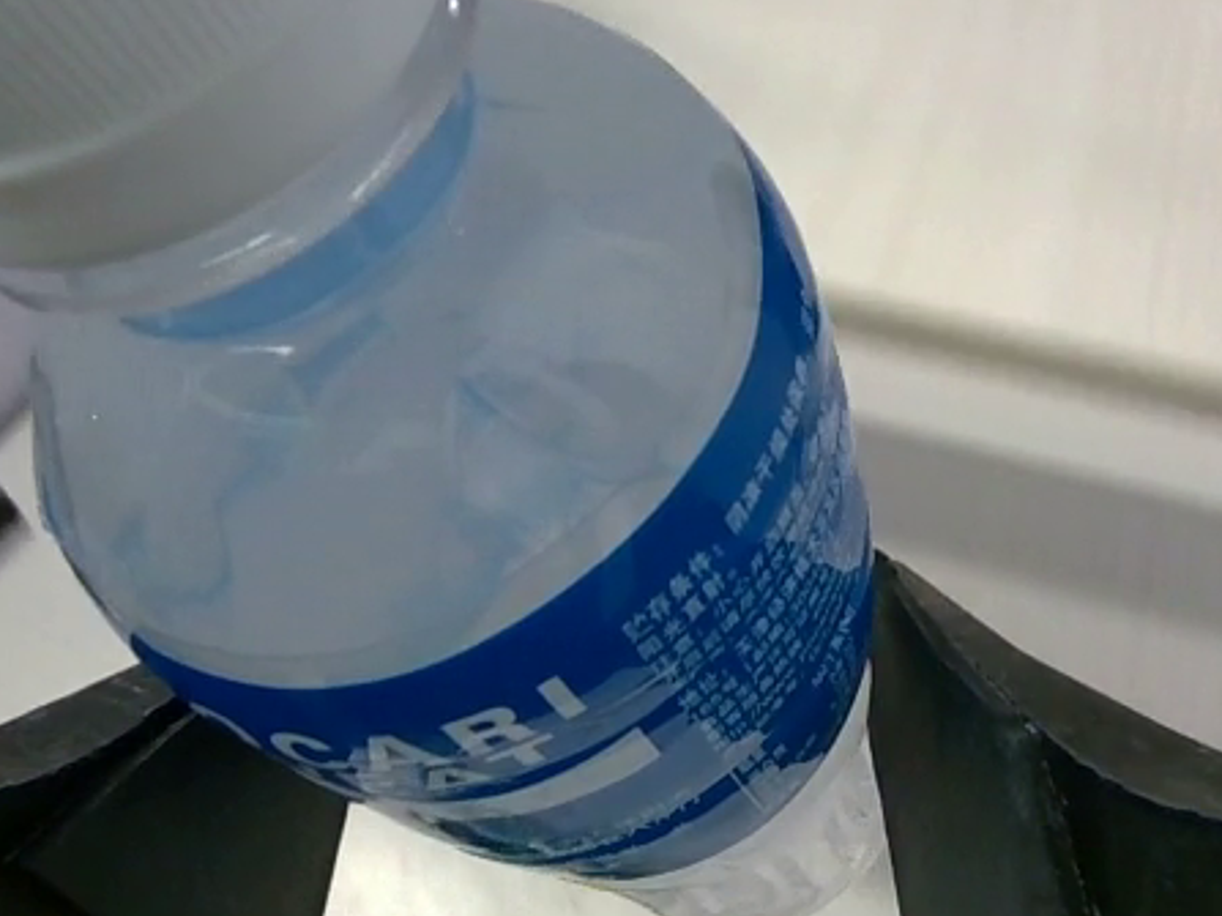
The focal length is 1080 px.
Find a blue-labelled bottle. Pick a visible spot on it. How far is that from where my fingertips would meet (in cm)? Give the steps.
Where the fingertips would meet: pixel (615, 582), depth ≈ 14.9 cm
Blue-labelled bottle: pixel (446, 447), depth ≈ 7.3 cm
Ahead = object depth - fingertip depth = 7.3 - 14.9 = -7.6 cm
Right of the fingertips ≈ -0.9 cm
Down from the fingertips ≈ -1.9 cm
Total distance = sqrt(ahead^2 + right^2 + down^2) = sqrt((-7.6)^2 + (-0.9)^2 + (-1.9)^2) = 7.9 cm
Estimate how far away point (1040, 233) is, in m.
0.28
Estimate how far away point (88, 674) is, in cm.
60.4
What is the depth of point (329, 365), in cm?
7.3
